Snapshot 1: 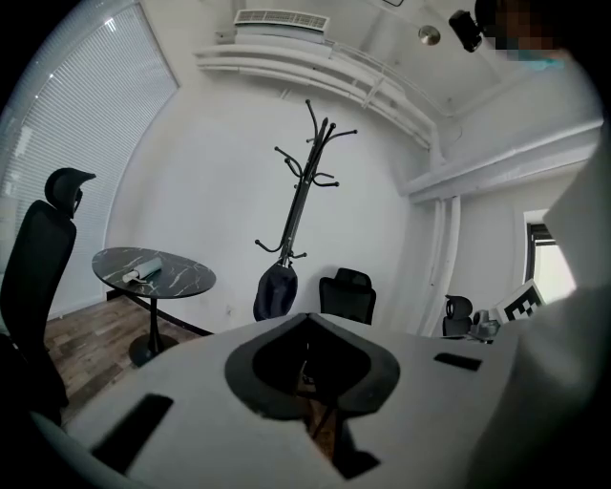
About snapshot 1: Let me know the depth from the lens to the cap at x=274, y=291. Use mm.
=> 464 millimeters
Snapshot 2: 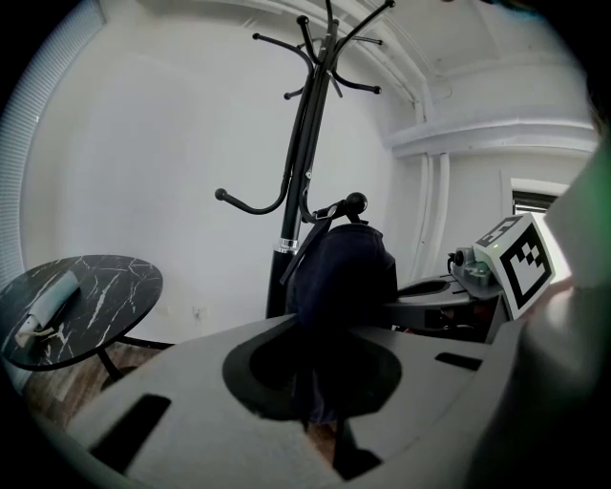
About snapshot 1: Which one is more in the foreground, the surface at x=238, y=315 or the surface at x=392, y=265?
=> the surface at x=238, y=315
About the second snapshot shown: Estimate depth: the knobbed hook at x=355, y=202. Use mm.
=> 131 millimeters
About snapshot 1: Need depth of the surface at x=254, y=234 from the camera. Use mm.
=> 1161 millimeters
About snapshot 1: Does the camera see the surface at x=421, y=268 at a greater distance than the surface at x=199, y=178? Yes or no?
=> yes
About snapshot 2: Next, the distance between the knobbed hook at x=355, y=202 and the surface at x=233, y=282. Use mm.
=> 886 millimeters
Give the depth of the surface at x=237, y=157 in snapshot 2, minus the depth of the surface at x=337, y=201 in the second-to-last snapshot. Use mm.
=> -600 millimeters
